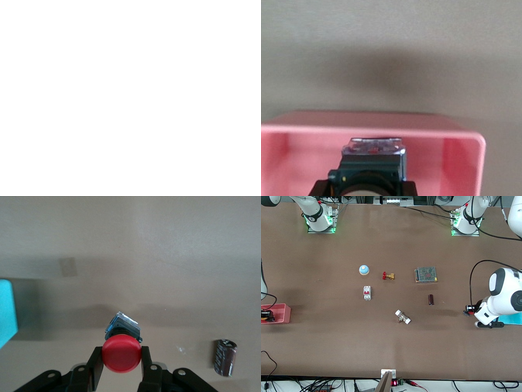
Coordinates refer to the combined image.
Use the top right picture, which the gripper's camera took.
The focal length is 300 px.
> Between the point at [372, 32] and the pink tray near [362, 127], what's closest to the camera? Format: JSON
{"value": "pink tray near [362, 127]"}
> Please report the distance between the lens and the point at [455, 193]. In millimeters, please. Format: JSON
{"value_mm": 217}
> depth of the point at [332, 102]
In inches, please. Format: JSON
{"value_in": 9}
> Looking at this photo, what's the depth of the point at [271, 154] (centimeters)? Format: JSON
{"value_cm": 21}
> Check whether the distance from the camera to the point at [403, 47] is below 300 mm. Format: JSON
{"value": true}
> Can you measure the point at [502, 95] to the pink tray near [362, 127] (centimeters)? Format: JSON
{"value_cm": 12}
